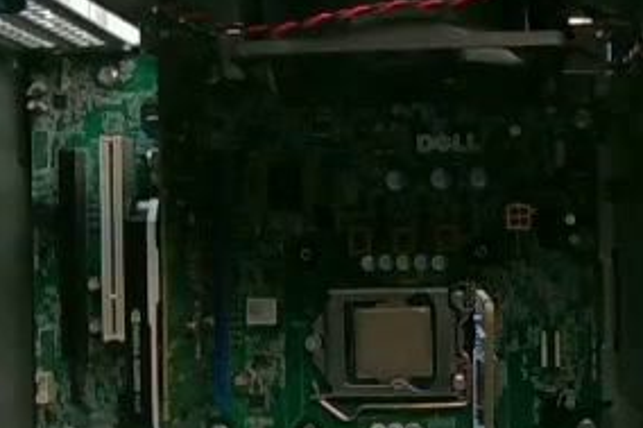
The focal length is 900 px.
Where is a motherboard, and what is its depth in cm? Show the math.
Location: (266, 241)
Edges: (35, 335), (601, 329)
Size in the image = √((601 − 35)² + (335 − 329)²) = 566 px
Real size ≈ 24.3 cm
Distance = focal length × real size ÷ size in the image = 900 × 24.3 ÷ 566 = 38.6 cm
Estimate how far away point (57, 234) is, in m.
0.382
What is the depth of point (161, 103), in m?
0.319
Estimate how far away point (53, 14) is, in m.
0.325
